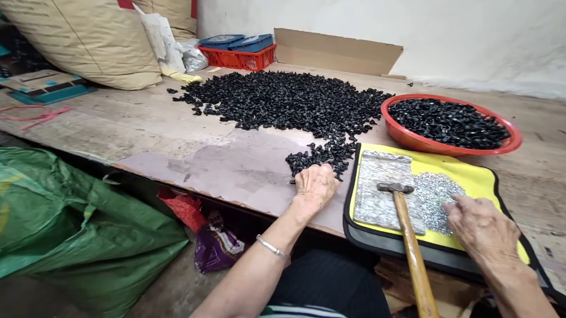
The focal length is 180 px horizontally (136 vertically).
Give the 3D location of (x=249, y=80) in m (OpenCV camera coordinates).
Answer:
(-0.140, -0.443, 0.730)

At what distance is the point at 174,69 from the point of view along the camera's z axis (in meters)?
0.810

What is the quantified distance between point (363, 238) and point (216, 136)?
1.507 feet

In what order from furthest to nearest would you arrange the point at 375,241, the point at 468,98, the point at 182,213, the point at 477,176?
the point at 468,98 > the point at 182,213 > the point at 477,176 > the point at 375,241

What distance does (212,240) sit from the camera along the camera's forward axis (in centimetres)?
79.6

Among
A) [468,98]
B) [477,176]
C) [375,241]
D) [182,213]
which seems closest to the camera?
[375,241]

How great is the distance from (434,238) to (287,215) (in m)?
0.253

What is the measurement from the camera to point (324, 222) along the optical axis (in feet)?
1.077

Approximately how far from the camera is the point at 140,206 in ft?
2.646

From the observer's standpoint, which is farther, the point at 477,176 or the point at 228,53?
the point at 228,53

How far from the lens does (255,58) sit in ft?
2.536

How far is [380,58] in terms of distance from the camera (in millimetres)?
738

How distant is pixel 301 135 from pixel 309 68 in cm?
64.0

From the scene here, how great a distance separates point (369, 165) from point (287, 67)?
2.647ft

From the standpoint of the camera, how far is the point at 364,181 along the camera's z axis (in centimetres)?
36.7

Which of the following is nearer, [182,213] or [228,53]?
[182,213]

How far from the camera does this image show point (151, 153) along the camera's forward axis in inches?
18.68

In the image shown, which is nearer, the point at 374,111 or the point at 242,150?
the point at 242,150

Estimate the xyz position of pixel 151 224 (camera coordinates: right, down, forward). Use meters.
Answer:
(-0.510, 0.336, 0.785)

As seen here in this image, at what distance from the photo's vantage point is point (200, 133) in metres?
0.518

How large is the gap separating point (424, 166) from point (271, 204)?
1.244ft

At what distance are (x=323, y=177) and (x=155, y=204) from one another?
848 millimetres

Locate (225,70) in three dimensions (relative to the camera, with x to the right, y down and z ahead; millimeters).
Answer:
(-278, -565, 832)
